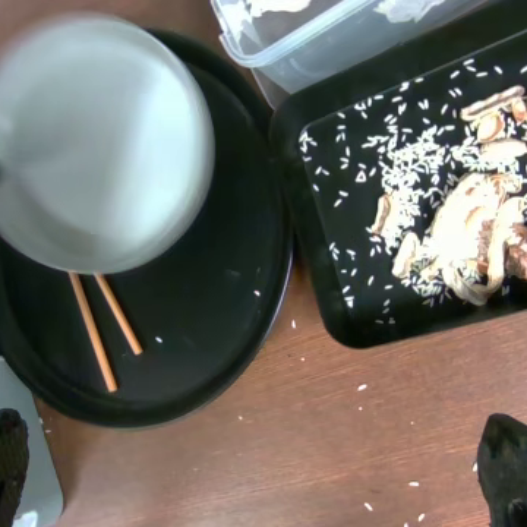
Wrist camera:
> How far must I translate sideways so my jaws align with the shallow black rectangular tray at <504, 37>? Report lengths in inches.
Right by 6.7 in
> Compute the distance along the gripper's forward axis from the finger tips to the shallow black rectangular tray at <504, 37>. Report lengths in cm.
About 28.5 cm
